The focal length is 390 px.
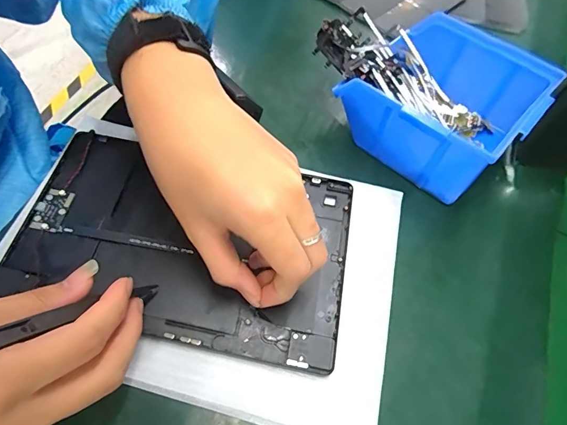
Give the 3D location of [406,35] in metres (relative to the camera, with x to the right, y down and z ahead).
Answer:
(0.111, -0.160, 0.387)

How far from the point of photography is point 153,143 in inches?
9.03

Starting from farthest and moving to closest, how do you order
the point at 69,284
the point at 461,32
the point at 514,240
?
the point at 461,32 > the point at 514,240 > the point at 69,284

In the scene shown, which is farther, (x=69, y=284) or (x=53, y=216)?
(x=53, y=216)

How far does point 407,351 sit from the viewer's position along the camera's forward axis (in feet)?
0.873

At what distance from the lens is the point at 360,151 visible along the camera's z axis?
36.3cm

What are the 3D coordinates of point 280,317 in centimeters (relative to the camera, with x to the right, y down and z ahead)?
(-0.3, 7.4, 26.8)

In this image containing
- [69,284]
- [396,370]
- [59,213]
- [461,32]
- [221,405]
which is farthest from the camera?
[461,32]

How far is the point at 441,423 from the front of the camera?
9.40 inches

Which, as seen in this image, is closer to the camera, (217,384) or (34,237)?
(217,384)

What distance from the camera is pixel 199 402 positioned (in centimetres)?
23.0

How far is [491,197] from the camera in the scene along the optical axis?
1.129 ft

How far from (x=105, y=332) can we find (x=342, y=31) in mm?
300

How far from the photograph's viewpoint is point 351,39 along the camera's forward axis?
1.149 ft

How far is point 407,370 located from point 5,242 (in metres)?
0.295

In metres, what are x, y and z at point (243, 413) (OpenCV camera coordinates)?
(-0.025, 0.125, 0.230)

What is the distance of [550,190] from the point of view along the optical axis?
13.54 inches

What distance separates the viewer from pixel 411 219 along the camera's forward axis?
0.327 m

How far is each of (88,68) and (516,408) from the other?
4.840 feet

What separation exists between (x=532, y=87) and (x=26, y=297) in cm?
39.8

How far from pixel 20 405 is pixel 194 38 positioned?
0.226m

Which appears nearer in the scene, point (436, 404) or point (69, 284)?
point (69, 284)

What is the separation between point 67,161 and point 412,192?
0.939 ft
